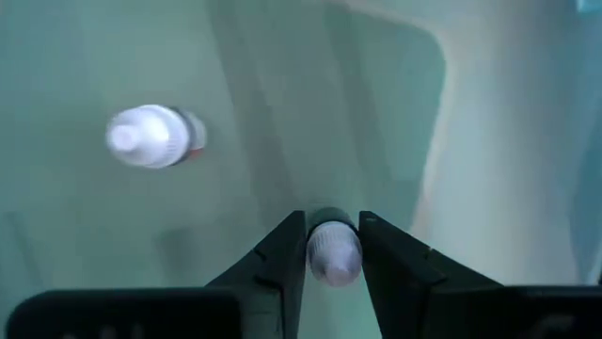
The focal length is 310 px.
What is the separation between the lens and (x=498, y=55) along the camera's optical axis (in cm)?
12.8

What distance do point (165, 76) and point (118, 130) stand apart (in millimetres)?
46

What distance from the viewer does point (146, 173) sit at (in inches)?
4.57

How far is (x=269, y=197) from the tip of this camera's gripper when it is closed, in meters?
0.030

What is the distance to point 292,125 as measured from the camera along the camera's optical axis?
0.121 m

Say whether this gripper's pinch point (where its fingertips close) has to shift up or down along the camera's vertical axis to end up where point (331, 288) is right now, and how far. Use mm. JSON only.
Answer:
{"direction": "down", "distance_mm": 33}

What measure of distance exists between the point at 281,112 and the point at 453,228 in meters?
0.091

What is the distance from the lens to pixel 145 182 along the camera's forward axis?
11.7 centimetres

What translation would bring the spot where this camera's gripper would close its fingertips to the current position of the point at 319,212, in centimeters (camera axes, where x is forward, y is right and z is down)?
(1.8, -0.5, -0.1)

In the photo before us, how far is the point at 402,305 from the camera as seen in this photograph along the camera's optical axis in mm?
70

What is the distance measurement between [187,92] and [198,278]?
7.4 centimetres

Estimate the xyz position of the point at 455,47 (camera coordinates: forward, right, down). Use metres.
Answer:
(0.126, 0.062, -0.051)

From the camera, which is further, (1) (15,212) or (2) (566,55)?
(2) (566,55)

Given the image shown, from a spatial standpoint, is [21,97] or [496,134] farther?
[496,134]

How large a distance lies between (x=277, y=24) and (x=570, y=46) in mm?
127

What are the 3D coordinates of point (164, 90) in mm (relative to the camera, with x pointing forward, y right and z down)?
(113, -53, -30)

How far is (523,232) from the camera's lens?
141 mm

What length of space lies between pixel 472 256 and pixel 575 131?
7.3cm

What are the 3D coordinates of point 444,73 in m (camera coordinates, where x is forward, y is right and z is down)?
(0.127, 0.058, -0.040)

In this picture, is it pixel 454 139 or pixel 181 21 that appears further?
pixel 454 139

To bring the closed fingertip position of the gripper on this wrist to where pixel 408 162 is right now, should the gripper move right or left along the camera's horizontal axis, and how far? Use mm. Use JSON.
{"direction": "right", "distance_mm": 33}

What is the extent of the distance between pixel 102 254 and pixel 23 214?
0.031 meters

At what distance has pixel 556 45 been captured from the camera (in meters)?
0.131

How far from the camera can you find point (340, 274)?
92 mm

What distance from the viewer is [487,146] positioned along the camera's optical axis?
133 mm
